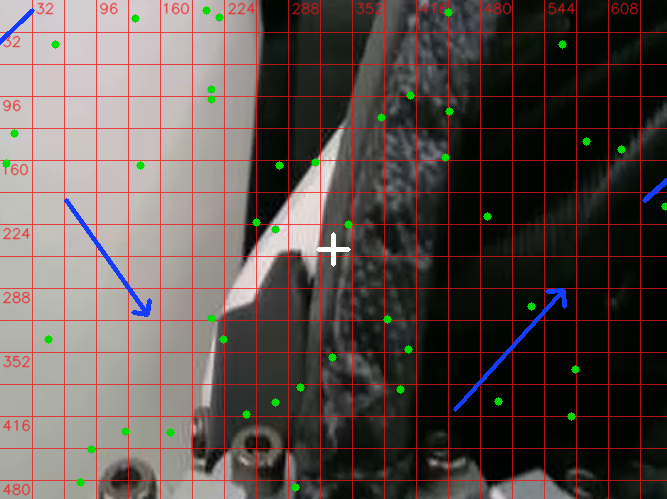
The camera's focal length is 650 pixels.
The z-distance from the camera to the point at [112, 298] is 38 centimetres.
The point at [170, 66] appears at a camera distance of 37 centimetres.
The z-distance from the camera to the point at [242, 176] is 40 centimetres.
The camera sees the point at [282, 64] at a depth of 37 centimetres.
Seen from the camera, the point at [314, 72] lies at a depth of 35 centimetres.
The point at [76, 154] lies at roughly 35 centimetres from the camera.
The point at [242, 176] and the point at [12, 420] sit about 18 centimetres from each other.
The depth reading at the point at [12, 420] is 37 centimetres.
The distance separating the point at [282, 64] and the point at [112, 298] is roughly 15 centimetres.
